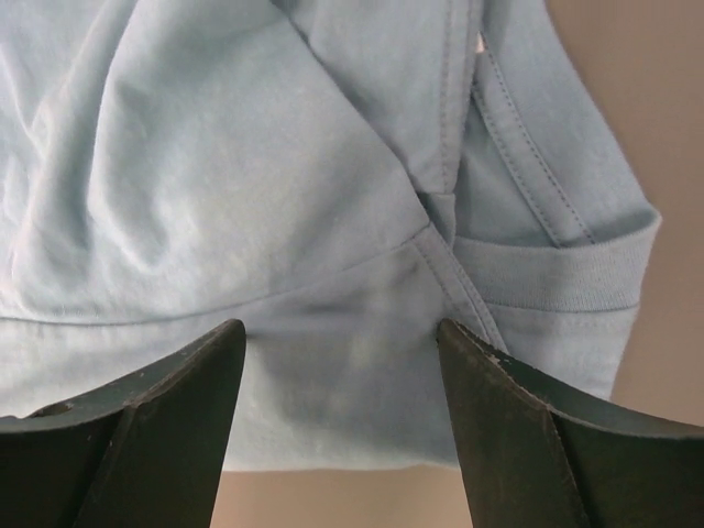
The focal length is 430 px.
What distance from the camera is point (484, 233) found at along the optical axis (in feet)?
0.437

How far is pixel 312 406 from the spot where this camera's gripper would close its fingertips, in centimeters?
3.2

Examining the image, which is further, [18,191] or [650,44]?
[18,191]

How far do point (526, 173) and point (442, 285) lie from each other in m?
0.042

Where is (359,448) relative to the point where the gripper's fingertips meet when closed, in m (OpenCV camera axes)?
(0.006, 0.045, 0.006)

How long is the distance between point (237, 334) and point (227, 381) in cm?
1.6

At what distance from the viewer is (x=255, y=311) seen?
0.491 ft

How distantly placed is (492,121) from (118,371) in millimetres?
161

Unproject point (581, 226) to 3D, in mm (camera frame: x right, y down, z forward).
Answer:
(65, -12, 121)

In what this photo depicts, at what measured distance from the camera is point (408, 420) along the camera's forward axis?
151 millimetres

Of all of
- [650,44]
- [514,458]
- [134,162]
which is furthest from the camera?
[134,162]

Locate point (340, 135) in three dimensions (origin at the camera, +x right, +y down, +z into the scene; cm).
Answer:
(-0.3, -4.0, 13.2)

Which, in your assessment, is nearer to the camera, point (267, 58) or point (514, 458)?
point (514, 458)

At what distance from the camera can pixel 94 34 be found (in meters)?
0.141

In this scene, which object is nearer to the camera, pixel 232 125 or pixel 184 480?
pixel 184 480

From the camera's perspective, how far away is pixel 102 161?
148 millimetres

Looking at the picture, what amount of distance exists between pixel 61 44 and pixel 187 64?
0.165 ft

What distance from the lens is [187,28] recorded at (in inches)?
5.11

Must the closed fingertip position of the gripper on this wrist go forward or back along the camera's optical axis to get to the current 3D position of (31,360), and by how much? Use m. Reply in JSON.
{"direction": "forward", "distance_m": 0.022}

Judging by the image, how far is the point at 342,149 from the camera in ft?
0.436

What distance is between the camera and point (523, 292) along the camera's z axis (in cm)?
13.1

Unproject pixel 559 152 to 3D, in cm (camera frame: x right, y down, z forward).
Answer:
(5.8, -3.2, 12.0)

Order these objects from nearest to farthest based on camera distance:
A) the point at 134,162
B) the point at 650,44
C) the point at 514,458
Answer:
the point at 514,458 < the point at 650,44 < the point at 134,162

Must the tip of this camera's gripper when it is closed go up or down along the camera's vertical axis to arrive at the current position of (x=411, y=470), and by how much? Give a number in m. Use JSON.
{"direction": "down", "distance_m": 0.057}

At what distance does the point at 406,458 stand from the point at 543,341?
0.210ft

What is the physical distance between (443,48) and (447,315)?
0.260 ft

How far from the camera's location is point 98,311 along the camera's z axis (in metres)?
0.161
